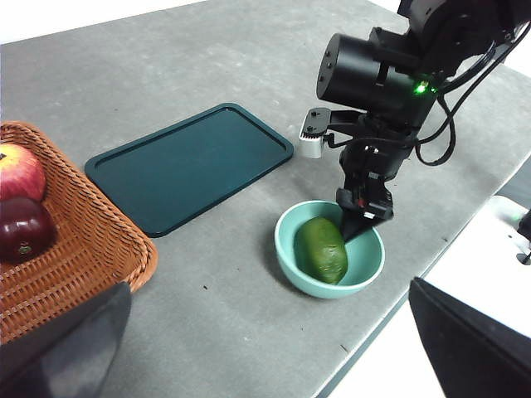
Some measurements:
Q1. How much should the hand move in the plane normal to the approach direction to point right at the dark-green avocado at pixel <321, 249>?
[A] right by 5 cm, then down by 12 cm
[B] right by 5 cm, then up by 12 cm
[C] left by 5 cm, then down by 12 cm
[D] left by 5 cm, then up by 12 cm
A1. A

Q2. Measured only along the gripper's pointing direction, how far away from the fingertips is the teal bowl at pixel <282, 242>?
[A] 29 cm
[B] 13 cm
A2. A

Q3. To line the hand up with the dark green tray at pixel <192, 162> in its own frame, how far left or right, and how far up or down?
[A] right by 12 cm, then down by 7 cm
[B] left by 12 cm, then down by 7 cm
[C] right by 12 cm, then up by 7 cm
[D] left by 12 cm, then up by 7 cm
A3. B

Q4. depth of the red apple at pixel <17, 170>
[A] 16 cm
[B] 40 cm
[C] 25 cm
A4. B

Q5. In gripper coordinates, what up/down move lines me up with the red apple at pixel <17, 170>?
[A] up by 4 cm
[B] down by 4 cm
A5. B

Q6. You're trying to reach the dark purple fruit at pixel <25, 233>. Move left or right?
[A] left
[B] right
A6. A

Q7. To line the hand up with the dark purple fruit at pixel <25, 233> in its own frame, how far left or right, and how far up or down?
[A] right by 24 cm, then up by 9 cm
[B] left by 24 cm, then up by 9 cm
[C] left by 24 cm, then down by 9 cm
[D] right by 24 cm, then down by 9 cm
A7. C

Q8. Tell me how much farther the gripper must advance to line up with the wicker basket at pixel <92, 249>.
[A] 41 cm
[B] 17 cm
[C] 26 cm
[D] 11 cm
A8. C

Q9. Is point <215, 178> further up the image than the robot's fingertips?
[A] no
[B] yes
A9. B

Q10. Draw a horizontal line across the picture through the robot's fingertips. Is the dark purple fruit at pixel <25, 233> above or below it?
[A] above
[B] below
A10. A

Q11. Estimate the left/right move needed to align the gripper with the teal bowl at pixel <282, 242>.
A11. right by 1 cm

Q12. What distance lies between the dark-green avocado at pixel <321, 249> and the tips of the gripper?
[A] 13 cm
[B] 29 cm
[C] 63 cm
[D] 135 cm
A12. B

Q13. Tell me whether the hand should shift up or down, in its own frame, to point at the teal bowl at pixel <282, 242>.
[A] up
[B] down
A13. B

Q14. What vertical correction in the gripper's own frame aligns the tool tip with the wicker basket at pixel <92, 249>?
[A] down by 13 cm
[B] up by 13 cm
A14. A

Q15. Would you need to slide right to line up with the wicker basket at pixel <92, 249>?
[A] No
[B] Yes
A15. A

